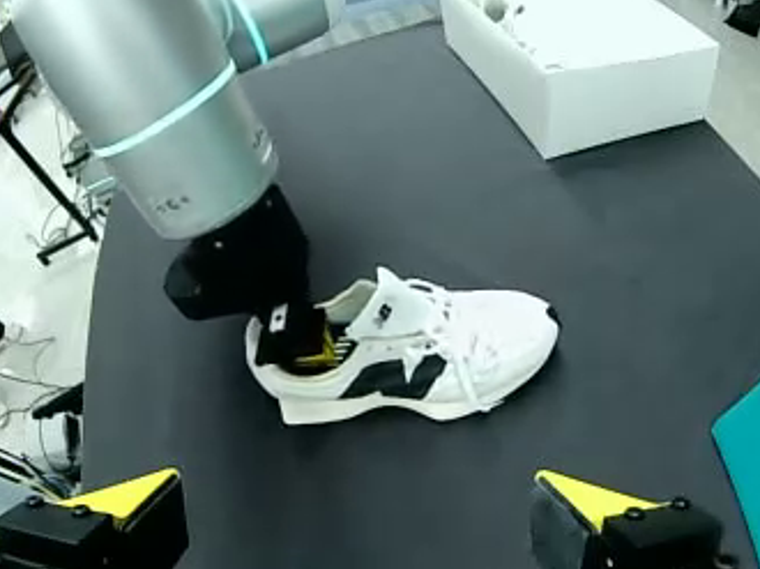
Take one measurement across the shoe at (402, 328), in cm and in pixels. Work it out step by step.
Real size ~ 11.4 cm
Edge pixels: (401, 279), (404, 406)
Size in pixels = sqrt((404 - 401)**2 + (406 - 279)**2) = 127 px
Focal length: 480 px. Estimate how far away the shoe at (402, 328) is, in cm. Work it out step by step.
Depth = focal length * real size / size in pixels = 480 * 11.4 / 127 = 43.1 cm
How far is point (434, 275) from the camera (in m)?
0.538
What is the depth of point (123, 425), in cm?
52.4
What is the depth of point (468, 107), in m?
0.686
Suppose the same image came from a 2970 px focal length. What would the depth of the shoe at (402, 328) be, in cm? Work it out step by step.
Depth = focal length * real size / size in pixels = 2970 * 11.4 / 127 = 266.6 cm
